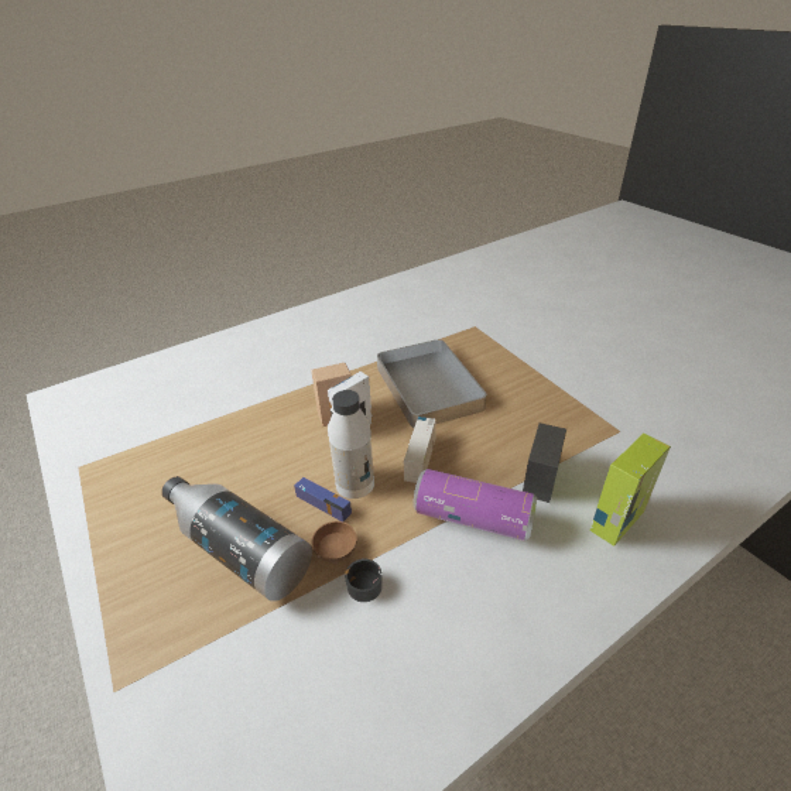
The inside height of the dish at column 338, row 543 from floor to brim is 0.014 m.
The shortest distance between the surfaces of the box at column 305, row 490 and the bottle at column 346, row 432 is 0.015 m.
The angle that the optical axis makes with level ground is 39 degrees.
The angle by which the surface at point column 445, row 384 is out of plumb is 90 degrees.
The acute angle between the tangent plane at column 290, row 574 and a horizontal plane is 90 degrees.
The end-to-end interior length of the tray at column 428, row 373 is 0.163 m.
